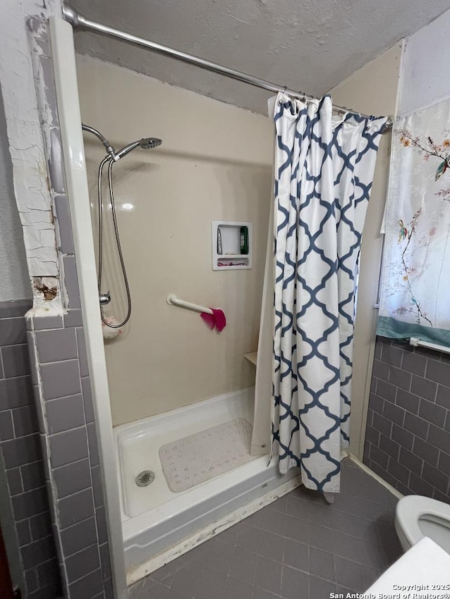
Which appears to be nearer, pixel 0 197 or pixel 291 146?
pixel 0 197

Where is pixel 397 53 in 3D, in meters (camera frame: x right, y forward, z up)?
(0.80, 1.07, 1.14)

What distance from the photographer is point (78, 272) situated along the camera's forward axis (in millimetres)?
630

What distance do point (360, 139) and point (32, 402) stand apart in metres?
1.57

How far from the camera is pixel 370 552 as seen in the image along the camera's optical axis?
0.98m

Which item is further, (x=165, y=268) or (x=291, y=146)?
(x=165, y=268)

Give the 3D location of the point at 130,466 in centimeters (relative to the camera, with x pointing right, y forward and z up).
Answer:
(-54, 131, -95)

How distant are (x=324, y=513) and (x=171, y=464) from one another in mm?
822

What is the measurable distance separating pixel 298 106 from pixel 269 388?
4.18 feet

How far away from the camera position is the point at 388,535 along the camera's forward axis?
1040 millimetres

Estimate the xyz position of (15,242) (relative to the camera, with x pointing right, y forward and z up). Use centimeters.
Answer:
(-58, 64, 16)

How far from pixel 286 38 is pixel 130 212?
3.60 ft

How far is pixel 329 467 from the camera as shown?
1063 mm

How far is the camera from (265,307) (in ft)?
3.63

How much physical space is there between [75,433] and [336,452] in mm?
1060

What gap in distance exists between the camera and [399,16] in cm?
95

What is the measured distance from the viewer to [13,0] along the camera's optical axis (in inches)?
20.1

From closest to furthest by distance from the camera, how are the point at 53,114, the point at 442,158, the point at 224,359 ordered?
the point at 53,114 < the point at 442,158 < the point at 224,359

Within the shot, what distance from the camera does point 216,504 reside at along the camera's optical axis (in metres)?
1.08

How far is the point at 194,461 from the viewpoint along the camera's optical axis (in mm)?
1331

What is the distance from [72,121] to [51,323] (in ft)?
1.68

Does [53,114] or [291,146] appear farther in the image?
[291,146]

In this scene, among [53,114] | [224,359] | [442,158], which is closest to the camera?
[53,114]
